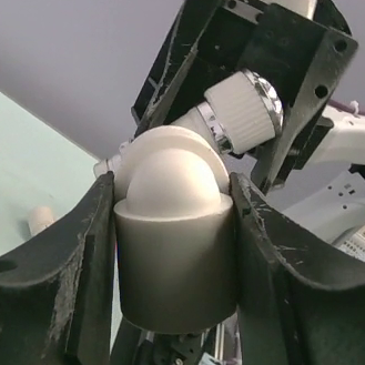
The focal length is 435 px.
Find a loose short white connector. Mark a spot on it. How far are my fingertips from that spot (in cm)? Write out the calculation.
Where the fingertips would meet: at (178, 180), depth ≈ 14.9 cm
Loose short white connector: at (41, 216), depth ≈ 58.5 cm
Forward = object depth - fingertip depth = 58.5 - 14.9 = 43.6 cm
Right of the fingertips ≈ -19.0 cm
Down from the fingertips ≈ 10.2 cm
Distance = √(forward² + right² + down²) = √(43.6² + (-19.0)² + 10.2²) = 48.6 cm
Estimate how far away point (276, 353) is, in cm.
7.4
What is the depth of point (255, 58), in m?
0.27
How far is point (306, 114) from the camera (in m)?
0.24
